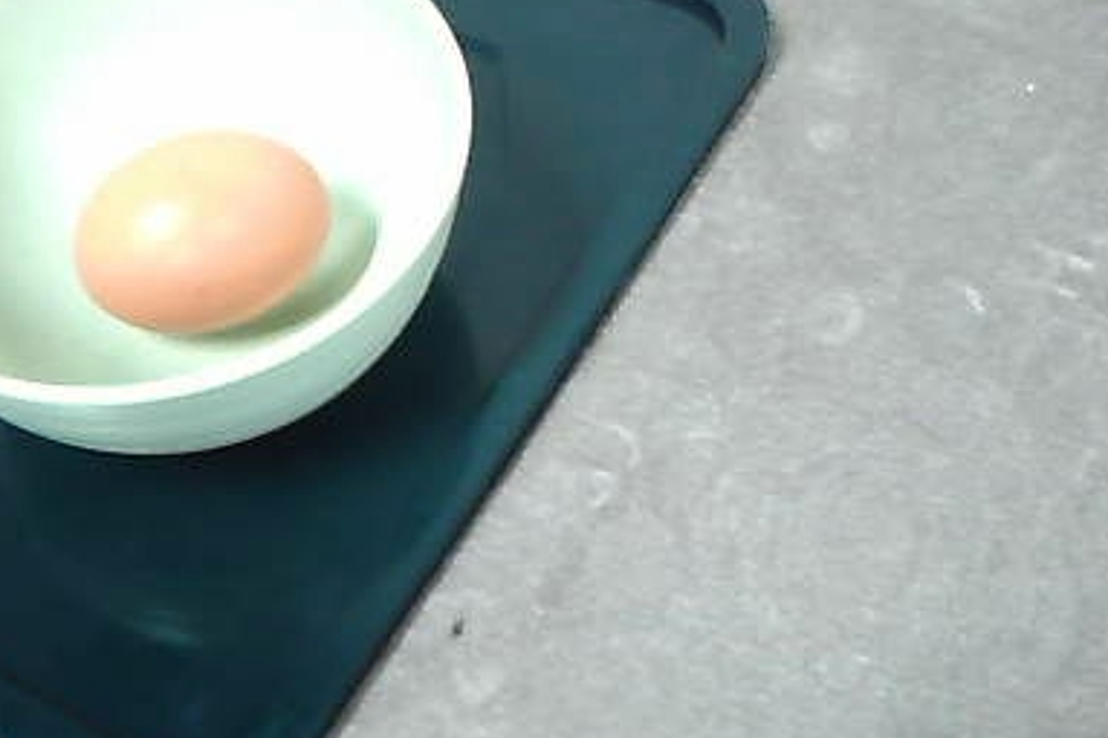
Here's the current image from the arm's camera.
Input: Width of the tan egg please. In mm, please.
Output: 56 millimeters
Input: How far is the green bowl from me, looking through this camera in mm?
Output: 295 millimeters
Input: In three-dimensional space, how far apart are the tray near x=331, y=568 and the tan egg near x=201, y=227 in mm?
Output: 80 millimeters
